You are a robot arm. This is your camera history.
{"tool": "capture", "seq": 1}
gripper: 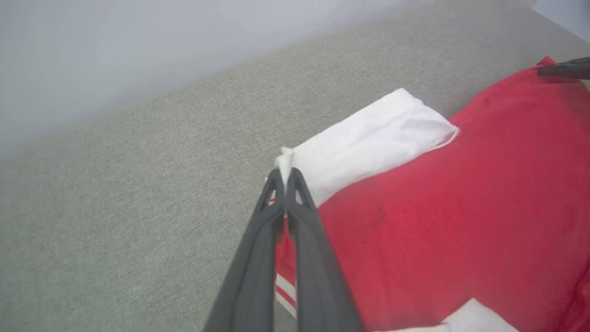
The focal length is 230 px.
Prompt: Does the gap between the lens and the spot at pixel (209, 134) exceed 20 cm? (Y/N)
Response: Y.

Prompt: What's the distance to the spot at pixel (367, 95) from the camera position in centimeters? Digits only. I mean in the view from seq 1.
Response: 27.7

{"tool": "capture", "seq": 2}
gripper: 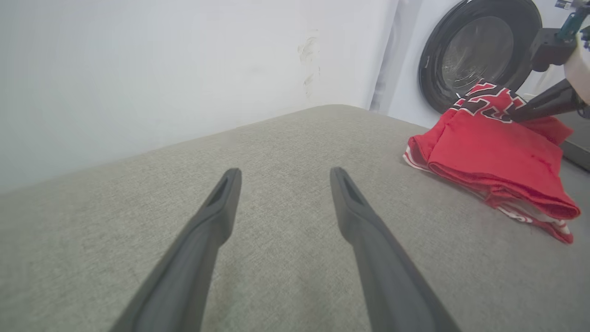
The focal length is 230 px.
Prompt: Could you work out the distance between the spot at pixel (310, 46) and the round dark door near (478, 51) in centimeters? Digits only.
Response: 73.1

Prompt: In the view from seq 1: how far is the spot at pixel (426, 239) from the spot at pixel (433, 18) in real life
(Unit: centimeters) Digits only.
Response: 38.7

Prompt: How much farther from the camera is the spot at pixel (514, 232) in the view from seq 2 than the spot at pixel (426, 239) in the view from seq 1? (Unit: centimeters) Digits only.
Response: 3.1

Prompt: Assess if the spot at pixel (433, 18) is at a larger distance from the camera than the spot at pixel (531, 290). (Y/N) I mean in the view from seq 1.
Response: Y.

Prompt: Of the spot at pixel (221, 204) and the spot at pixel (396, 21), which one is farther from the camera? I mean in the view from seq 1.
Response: spot at pixel (396, 21)

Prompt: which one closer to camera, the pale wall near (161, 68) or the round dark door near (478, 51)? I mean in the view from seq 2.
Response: pale wall

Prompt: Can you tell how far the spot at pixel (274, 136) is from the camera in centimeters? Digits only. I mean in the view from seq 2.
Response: 36.3

